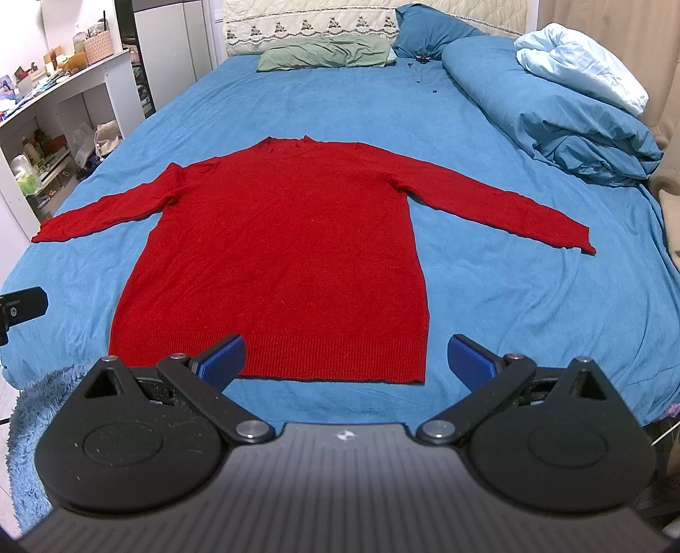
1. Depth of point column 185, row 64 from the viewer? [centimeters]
Around 136.5 centimeters.
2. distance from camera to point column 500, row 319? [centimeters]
Looks like 39.2 centimeters.
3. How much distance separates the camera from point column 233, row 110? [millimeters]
Somewhere near 910 millimeters.
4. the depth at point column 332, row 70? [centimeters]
I'd estimate 122.6 centimeters.
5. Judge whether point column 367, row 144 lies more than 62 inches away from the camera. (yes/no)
No.
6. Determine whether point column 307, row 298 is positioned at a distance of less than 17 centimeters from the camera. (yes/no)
No.
